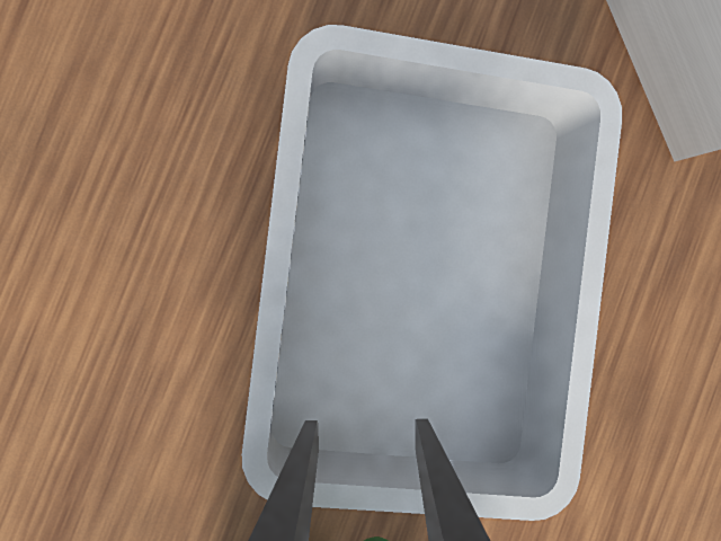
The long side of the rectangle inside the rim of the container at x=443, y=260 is 0.135 m.
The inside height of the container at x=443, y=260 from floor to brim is 0.030 m.
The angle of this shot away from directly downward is 7 deg.
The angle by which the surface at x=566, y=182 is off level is 90 deg.
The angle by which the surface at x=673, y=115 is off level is 90 deg.
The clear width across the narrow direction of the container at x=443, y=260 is 0.096 m.
